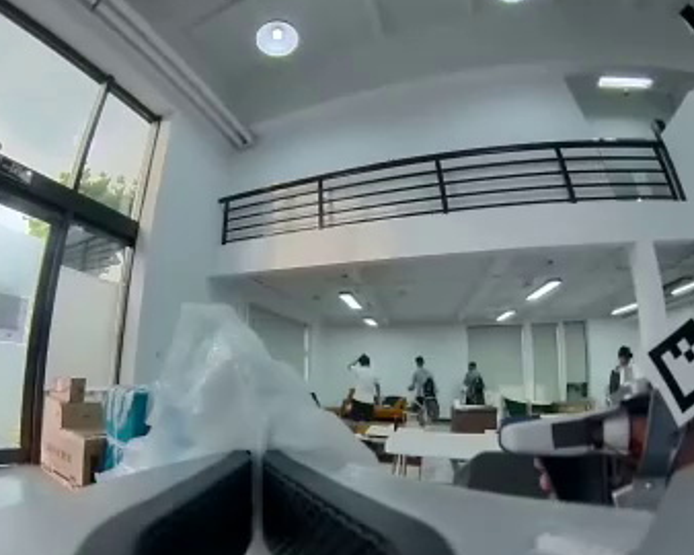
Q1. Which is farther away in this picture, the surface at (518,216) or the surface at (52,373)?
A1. the surface at (518,216)

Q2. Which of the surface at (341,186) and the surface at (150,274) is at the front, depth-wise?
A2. the surface at (150,274)

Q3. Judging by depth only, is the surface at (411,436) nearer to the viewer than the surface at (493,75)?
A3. yes

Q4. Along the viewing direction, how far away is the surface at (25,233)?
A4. 5.6 feet

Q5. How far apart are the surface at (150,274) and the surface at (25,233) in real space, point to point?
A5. 4.5 feet

